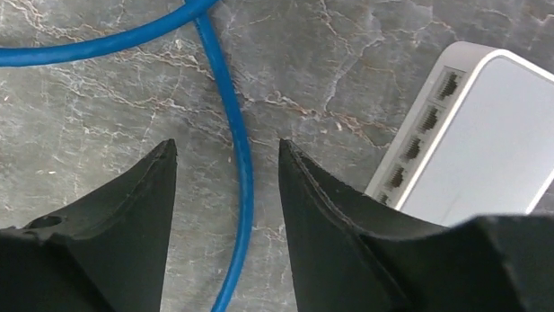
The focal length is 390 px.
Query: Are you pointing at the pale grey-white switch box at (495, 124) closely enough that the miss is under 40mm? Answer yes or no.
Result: No.
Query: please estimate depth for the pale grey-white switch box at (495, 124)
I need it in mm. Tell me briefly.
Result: The pale grey-white switch box at (495, 124) has a depth from the camera of 160mm.
